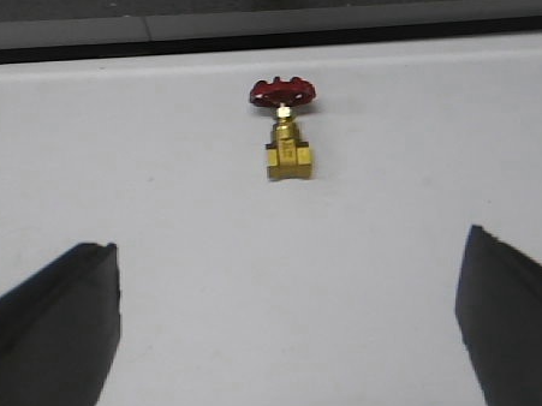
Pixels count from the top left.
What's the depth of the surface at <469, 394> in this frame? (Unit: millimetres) 387 millimetres
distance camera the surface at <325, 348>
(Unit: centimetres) 40.2 centimetres
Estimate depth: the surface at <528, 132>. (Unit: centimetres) 45.6 centimetres
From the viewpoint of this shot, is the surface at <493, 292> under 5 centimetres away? No
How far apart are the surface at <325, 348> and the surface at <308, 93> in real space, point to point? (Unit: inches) 7.2 inches
